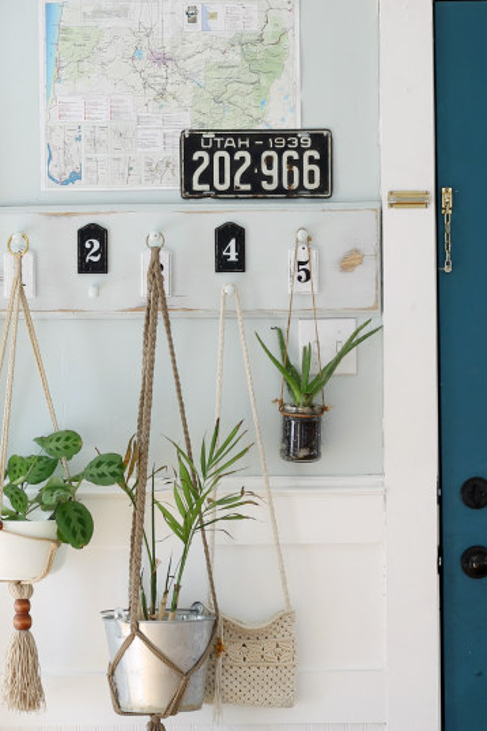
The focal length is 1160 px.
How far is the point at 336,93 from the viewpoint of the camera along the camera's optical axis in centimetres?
250

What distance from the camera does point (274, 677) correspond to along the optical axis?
2392mm

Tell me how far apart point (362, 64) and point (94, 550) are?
1184 millimetres

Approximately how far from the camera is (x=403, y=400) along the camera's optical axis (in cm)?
248

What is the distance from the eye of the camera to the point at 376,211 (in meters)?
2.49

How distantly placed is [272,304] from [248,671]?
0.77 meters

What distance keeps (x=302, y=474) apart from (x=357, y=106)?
0.79 m

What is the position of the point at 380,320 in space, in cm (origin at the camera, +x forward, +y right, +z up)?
(250, 29, 10)

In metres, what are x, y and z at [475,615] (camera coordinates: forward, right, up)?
(2.50, 0.49, -0.53)

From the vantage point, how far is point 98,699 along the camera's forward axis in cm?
244

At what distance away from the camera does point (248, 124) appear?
2.49 m

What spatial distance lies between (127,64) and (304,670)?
1342 mm

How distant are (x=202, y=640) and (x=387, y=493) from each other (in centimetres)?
51

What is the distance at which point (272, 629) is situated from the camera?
2.40 meters

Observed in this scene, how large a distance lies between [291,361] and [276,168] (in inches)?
16.2

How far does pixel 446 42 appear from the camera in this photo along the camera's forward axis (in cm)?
251

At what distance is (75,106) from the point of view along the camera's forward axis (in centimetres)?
247

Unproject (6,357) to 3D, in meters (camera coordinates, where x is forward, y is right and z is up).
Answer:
(2.44, -0.50, 0.02)
